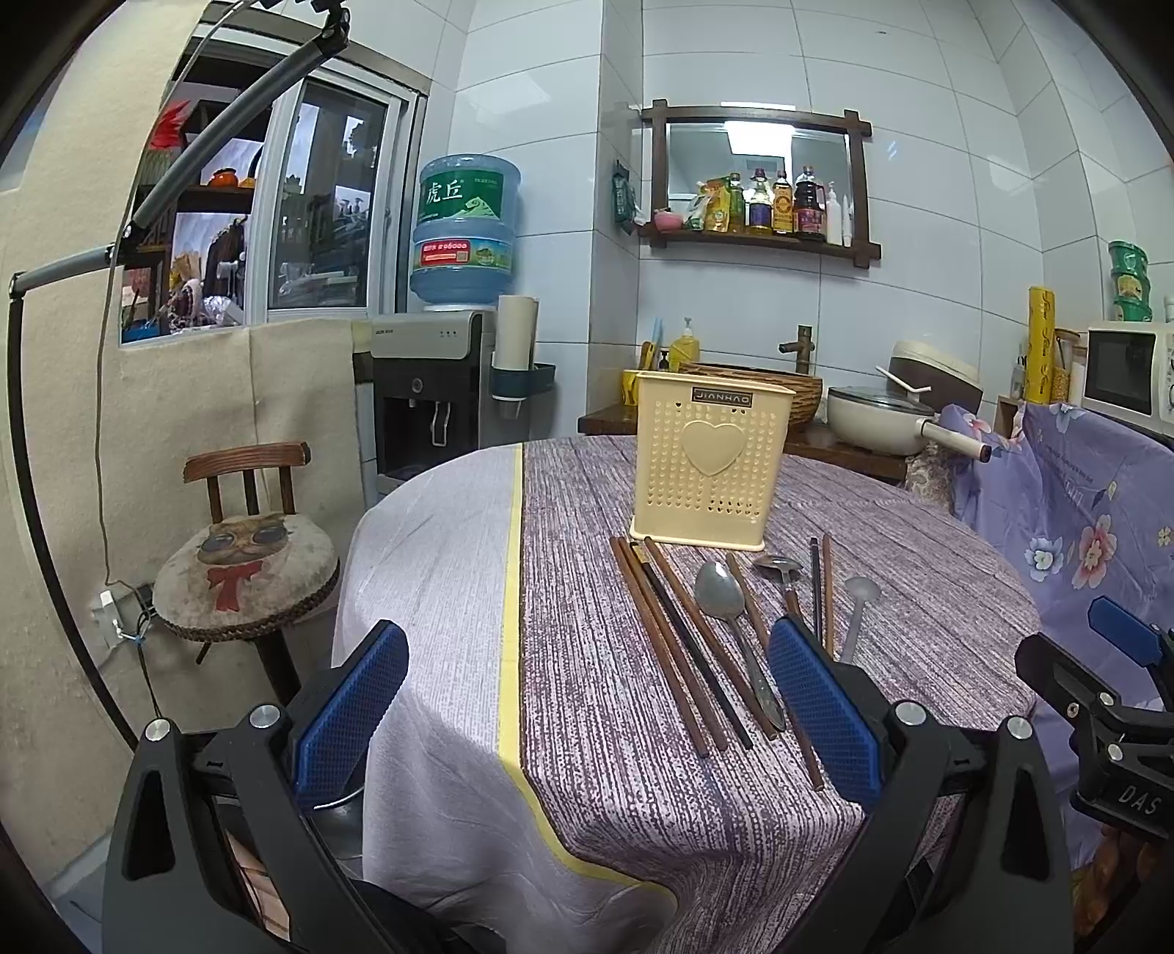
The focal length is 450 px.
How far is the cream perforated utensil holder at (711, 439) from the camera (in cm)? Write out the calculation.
True size ≈ 13.0 cm
Edge pixels: (636, 454), (777, 468)
Size in pixels = √((777 − 636)² + (468 − 454)²) = 142 px
Distance from the camera = focal length × true size ÷ size in pixels = 450 × 13.0 ÷ 142 = 41.2 cm
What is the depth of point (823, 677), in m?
0.079
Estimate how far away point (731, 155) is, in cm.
111.6
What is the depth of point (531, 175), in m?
0.996
